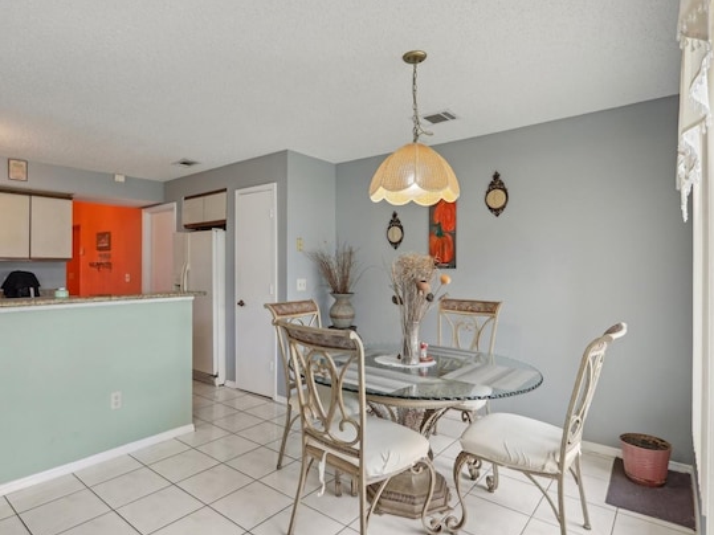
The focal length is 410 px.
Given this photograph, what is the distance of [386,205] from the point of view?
408 centimetres

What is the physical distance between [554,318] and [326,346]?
7.09 ft

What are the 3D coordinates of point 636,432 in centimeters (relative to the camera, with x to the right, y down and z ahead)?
(190, 112, 282)

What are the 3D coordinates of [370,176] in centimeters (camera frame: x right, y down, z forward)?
(13, -92, 419)

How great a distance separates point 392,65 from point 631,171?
1.83m

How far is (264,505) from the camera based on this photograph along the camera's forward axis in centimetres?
224

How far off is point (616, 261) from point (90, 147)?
4.54 m

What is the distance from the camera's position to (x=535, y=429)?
206 centimetres

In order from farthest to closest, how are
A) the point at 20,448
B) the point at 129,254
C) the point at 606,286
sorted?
1. the point at 129,254
2. the point at 606,286
3. the point at 20,448

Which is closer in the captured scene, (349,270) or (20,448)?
(20,448)

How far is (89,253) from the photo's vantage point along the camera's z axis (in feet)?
21.9

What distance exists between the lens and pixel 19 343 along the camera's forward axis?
95.4 inches

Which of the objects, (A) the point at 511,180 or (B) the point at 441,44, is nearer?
(B) the point at 441,44

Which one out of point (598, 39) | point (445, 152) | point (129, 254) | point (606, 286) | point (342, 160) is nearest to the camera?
point (598, 39)

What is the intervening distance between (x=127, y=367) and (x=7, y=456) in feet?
2.57

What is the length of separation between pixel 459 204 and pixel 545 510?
233cm

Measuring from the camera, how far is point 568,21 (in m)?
1.92

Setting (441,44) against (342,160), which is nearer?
(441,44)

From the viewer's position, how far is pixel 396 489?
2.23 m

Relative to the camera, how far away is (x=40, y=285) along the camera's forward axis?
187 inches

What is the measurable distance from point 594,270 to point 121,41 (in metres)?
3.26

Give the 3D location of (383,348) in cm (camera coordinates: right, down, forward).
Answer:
(18, 54, 273)

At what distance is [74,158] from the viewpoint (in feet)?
13.7
